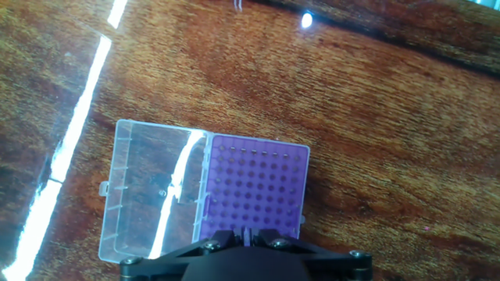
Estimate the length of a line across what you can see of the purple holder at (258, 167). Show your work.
Real span ≈ 8.0 cm
Edges: (206, 186), (303, 197)
Span in pixels = √((303 - 206)² + (197 - 186)²) = 98 px
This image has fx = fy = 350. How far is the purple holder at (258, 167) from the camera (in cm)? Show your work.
Distance from the camera = focal length · real span / span in pixels = 350 · 8.0 / 98 = 28.6 cm
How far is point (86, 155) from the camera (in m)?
0.335
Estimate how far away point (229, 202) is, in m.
0.288
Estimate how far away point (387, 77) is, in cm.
33.4
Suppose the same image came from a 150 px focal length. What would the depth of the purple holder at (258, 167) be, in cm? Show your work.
Distance from the camera = focal length · real span / span in pixels = 150 · 8.0 / 98 = 12.2 cm
